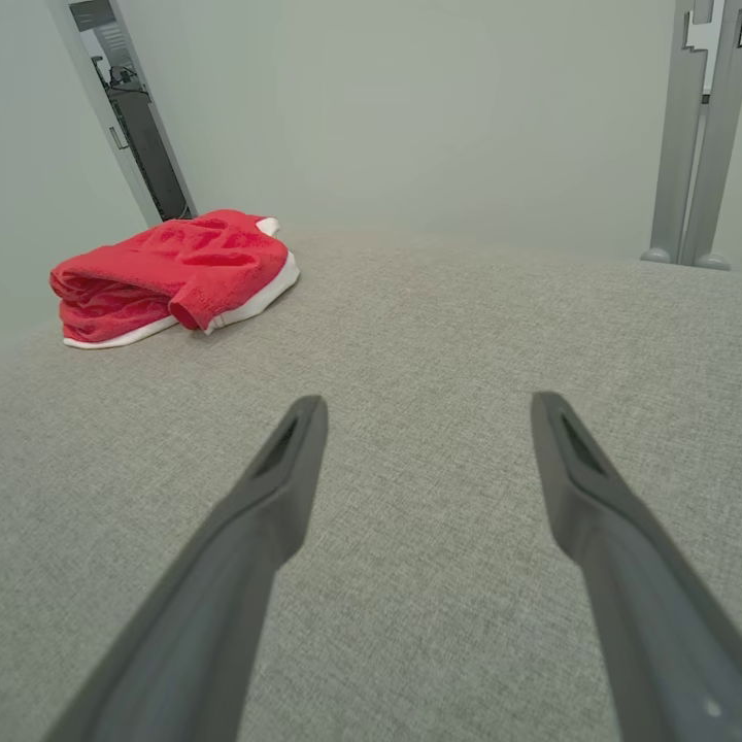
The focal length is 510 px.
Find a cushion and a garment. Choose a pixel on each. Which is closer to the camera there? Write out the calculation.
Cushion: at (473, 339), depth ≈ 30.4 cm
Garment: at (172, 273), depth ≈ 36.7 cm
Depths: 30.4 < 36.7
Closer: cushion
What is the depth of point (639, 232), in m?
0.667
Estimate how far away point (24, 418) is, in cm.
33.1
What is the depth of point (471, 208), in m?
0.782
